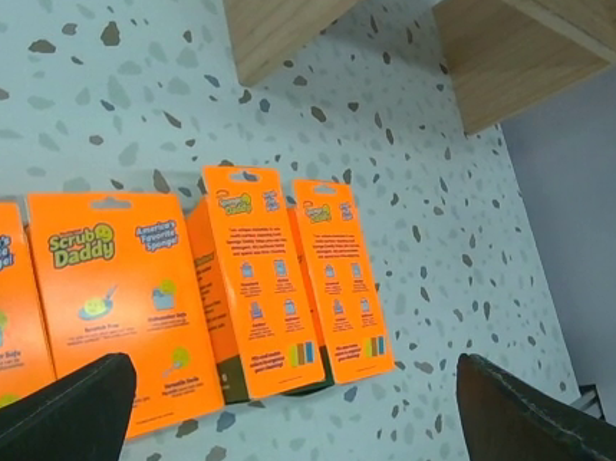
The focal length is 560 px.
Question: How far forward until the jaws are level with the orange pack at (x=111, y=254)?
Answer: 6.2 in

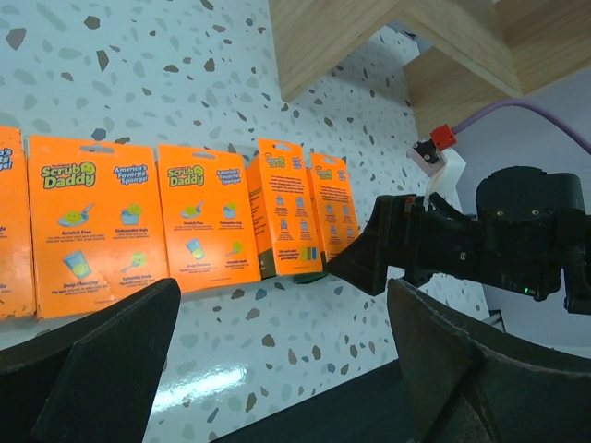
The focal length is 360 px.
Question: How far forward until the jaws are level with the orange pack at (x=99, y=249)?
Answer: 4.2 in

